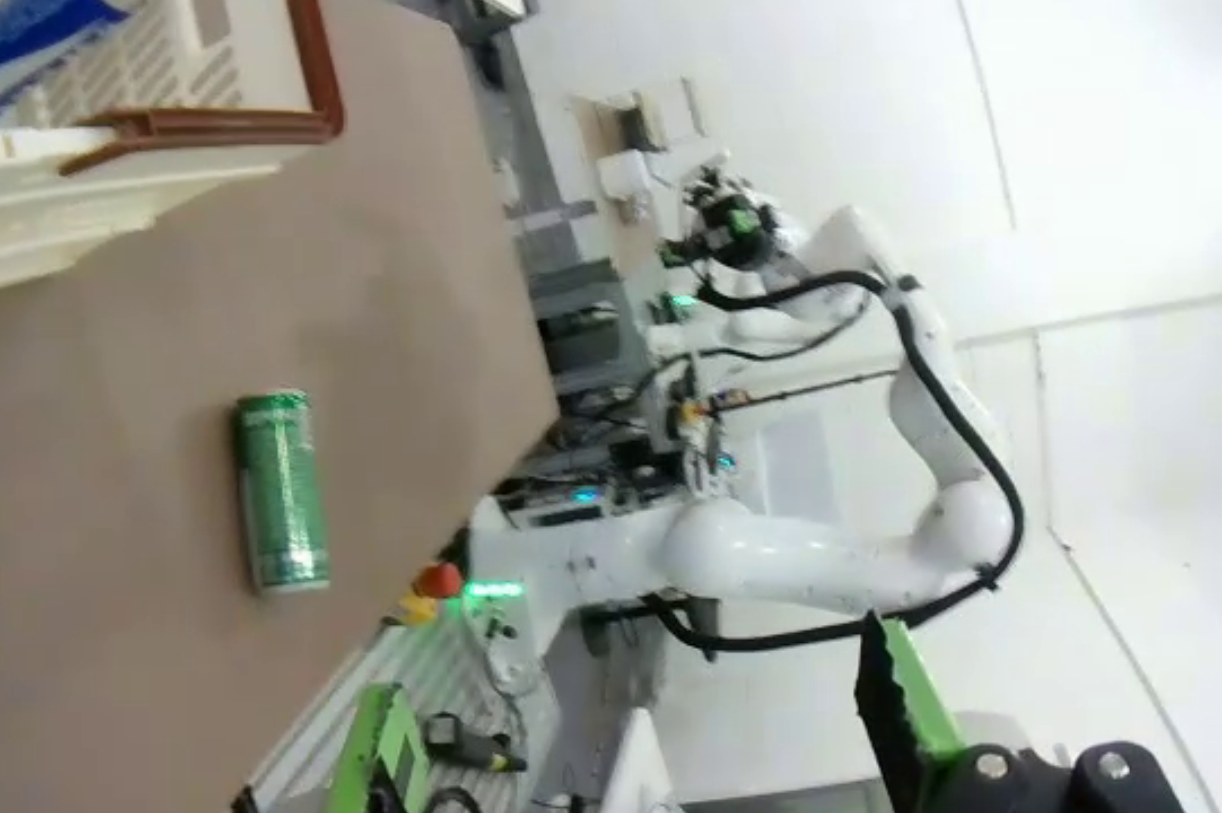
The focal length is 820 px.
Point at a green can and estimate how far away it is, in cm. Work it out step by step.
Pixel: (283, 511)
Edges: (268, 394), (293, 589)
Size in pixels = √((293 − 268)² + (589 − 394)²) = 197 px
Physical size ≈ 12.9 cm
Distance from the camera = focal length × physical size / size in pixels = 820 × 12.9 / 197 = 53.7 cm
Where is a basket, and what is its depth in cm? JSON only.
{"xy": [213, 86], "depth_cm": 33.1}
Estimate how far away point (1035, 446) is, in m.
4.472
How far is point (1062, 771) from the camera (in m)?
0.094
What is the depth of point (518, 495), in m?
3.160
